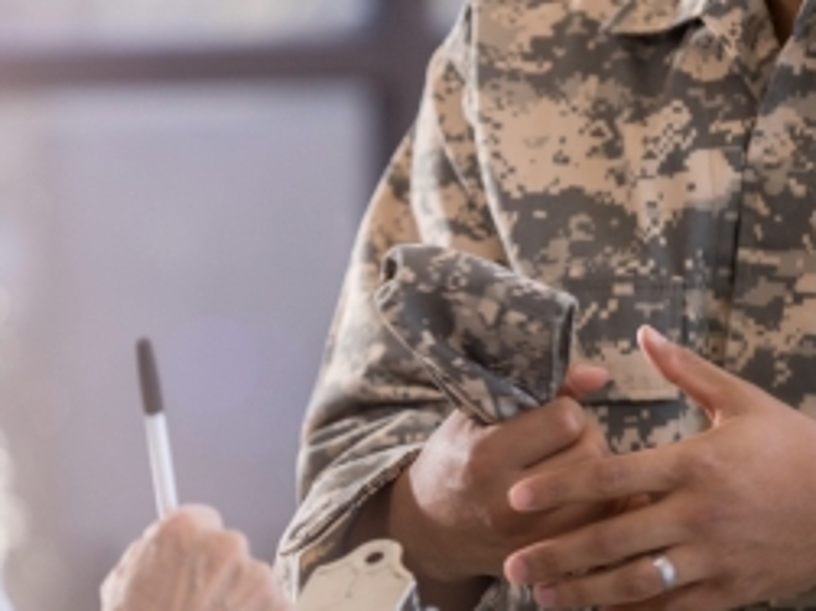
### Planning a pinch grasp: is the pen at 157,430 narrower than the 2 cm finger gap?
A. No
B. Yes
B

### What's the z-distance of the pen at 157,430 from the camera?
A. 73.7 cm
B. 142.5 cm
B

